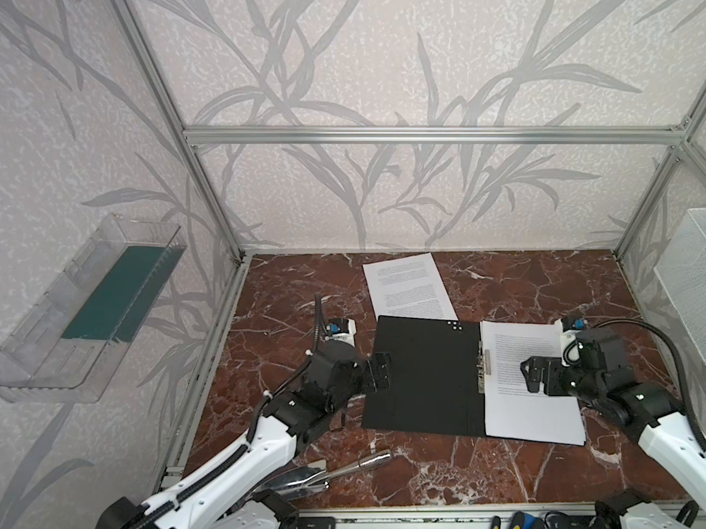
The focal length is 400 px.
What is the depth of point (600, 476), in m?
0.835
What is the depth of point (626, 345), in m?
1.012
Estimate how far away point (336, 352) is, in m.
0.627
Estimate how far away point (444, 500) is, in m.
0.801
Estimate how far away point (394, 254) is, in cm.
123.2
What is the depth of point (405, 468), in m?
0.846
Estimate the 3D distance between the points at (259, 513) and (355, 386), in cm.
24.1
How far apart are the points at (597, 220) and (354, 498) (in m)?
1.001
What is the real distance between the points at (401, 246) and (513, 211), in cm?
35.3
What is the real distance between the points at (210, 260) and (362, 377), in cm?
67.4
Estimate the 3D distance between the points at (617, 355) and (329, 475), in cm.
59.8
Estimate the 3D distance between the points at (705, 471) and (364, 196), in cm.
93.6
